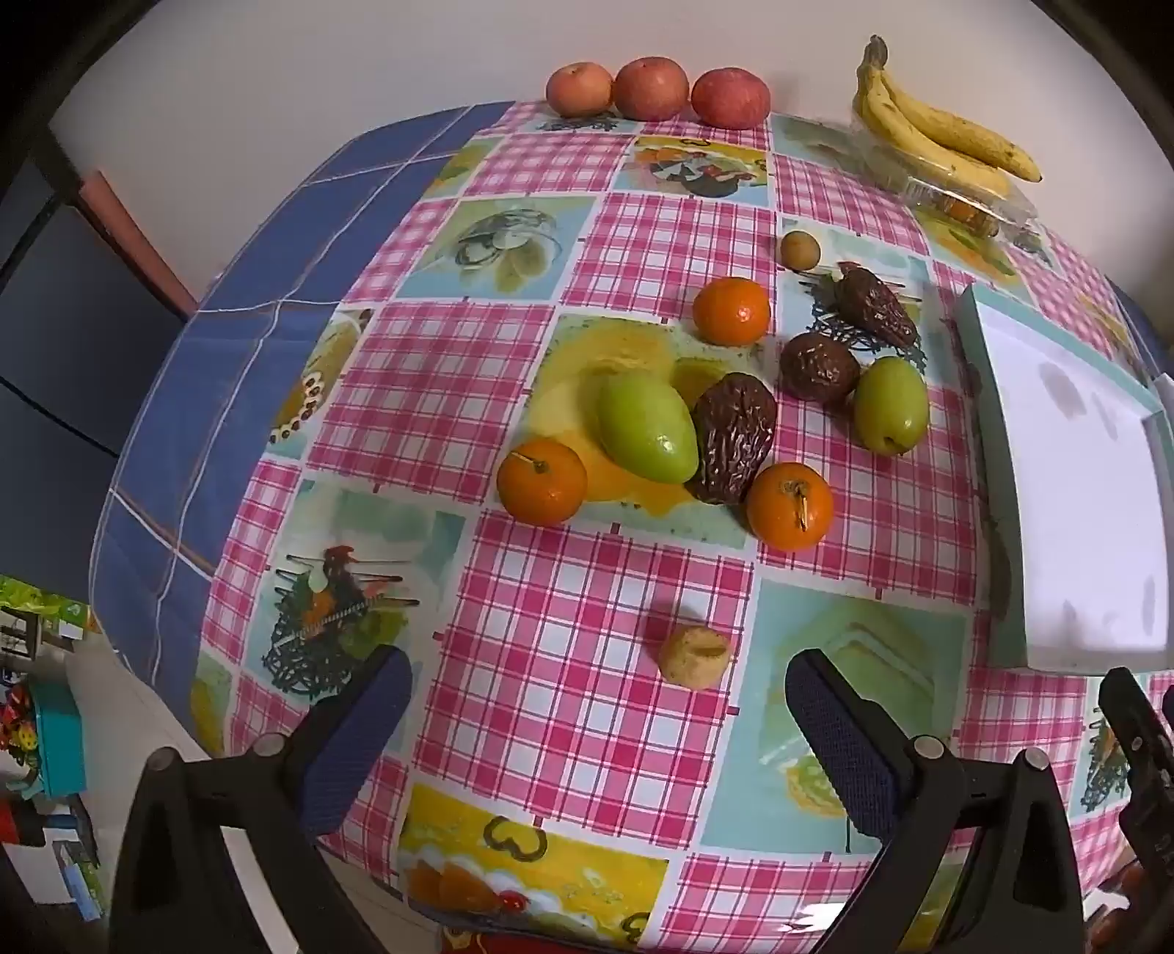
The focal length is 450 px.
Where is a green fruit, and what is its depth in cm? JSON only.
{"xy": [646, 425], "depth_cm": 16.9}
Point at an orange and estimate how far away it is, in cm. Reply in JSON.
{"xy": [731, 310], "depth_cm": 18.9}
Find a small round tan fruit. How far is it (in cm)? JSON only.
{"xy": [695, 657], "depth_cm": 14.9}
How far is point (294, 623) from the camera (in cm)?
19.0
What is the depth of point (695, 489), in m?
0.182
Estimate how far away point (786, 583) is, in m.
0.175
